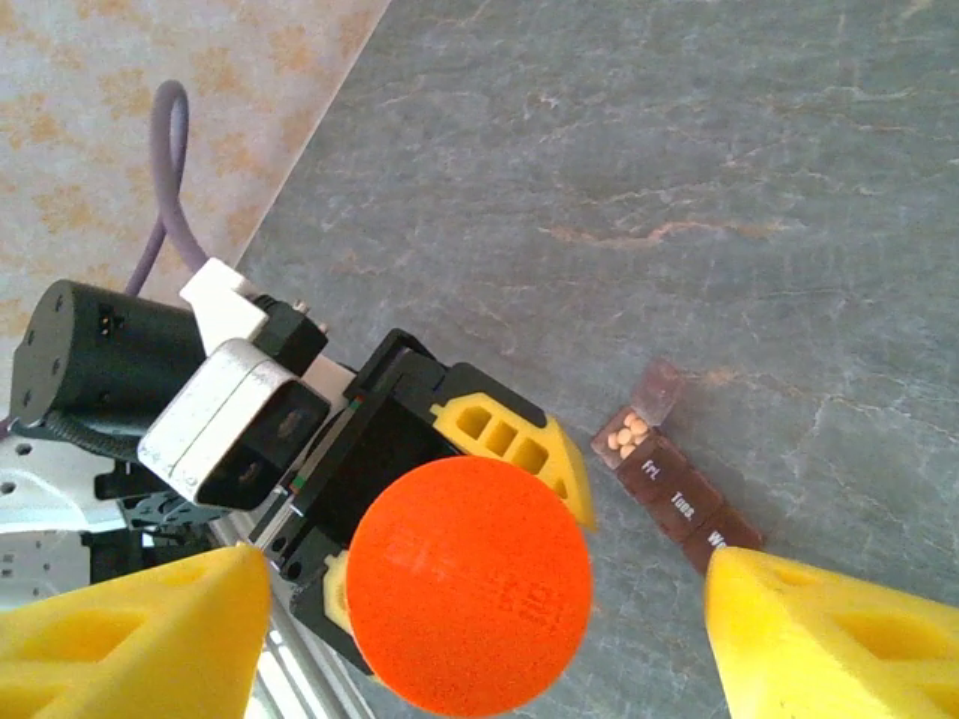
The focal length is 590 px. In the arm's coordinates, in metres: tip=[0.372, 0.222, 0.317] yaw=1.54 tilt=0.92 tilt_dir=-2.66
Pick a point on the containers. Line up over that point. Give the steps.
Containers: at (676, 490)
Spot straight below the gripper: (562, 569)
Gap right in the picture ≈ -0.043 m, ignoring height (the point only appears right of the landing spot because of the viewpoint)
Gap up in the picture ≈ 0.036 m
Picture right, in the arm's axes = (cos(yaw), sin(yaw)) = (cos(1.54), sin(1.54)) = (0.031, 1.000)
Picture up, in the arm's axes = (-sin(yaw), cos(yaw)) = (-1.000, 0.031)
Move = gap right × picture right + gap up × picture up = -0.043 × (0.031, 1.000) + 0.036 × (-1.000, 0.031) = (-0.037, -0.042) m
Goal = tip + move = (0.372, 0.222) + (-0.037, -0.042) = (0.335, 0.180) m
Length of the move = √((-0.037)² + (-0.042)²) = 0.056 m
Lined up already (within 0.02 m)? 0.056 ≥ 0.02, so no
